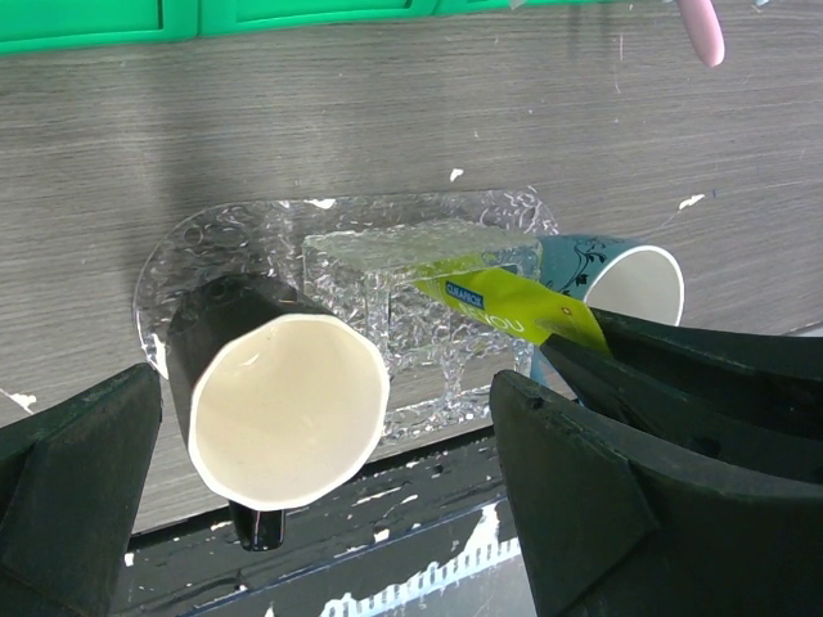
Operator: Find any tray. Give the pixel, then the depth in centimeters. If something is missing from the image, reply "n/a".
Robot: (212, 238), 30.0 cm
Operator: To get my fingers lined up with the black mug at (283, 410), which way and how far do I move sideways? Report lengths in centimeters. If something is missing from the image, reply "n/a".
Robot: left: 1.7
